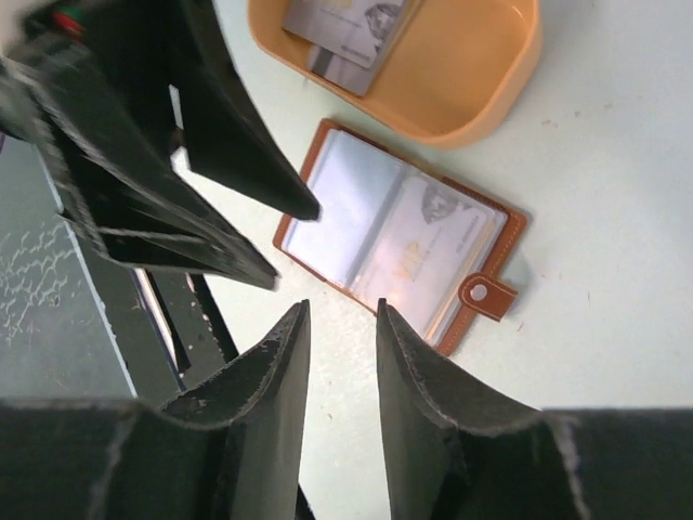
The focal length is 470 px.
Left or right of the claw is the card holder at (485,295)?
Right.
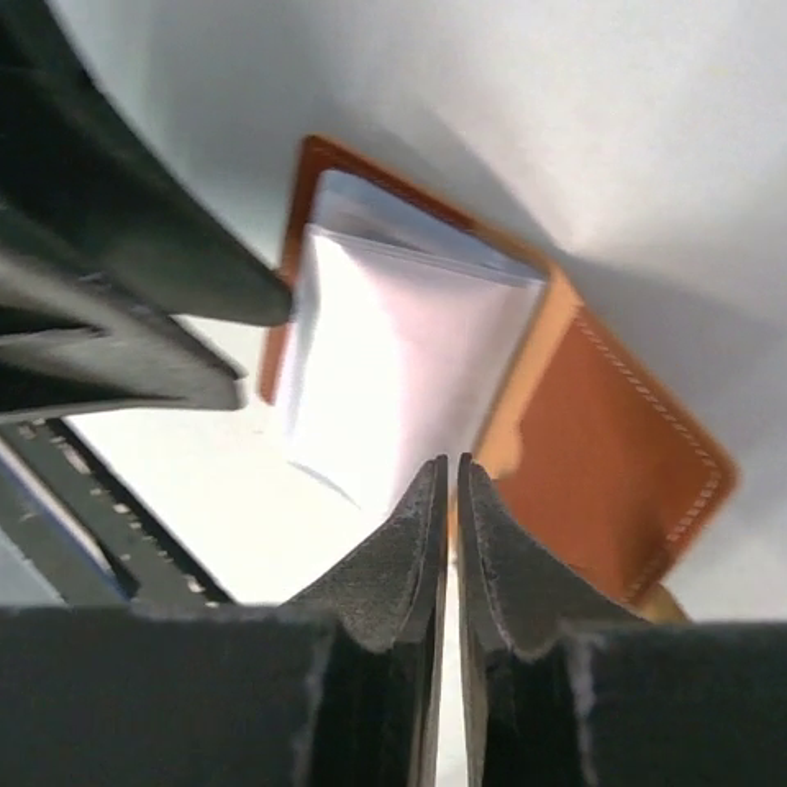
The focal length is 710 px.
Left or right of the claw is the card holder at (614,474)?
Right.
